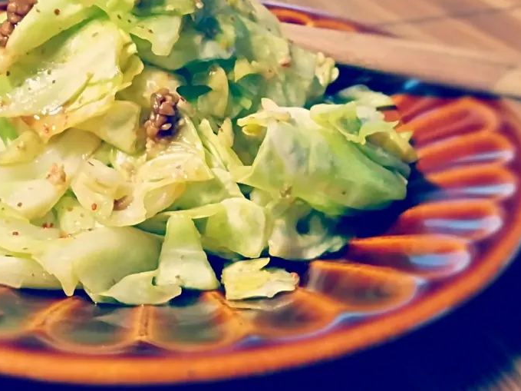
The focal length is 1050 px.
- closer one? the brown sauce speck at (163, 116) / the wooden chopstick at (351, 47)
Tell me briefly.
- The brown sauce speck.
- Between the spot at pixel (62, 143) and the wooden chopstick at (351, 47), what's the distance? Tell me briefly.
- approx 10.4 cm
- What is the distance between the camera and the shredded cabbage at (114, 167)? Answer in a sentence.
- It's about 27.3 cm away.
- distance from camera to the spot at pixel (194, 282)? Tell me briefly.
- Close to 25.6 cm.
